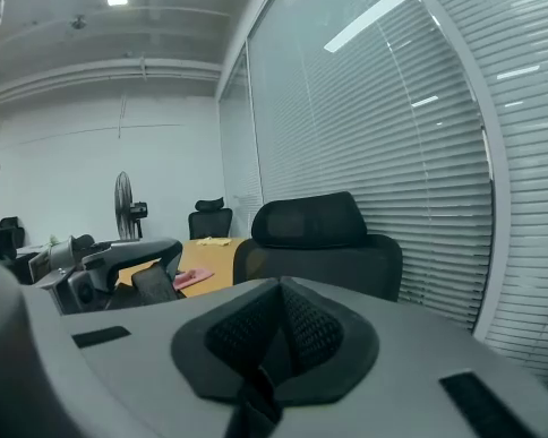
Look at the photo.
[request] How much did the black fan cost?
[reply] The photo can't show what the fan cost, so I can't tell.
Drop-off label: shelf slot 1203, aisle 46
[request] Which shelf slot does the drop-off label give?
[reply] The label gives shelf slot 1203.
[request] What is the depth value of the chair located at (313, 234)?
[reply] 496 mm
[request] How far does the camera sit from the point at (234, 243)?
[reply] 1118 mm
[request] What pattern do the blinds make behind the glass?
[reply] The blinds form a pattern of thin horizontal stripes.
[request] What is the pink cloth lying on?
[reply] The tan tabletop.
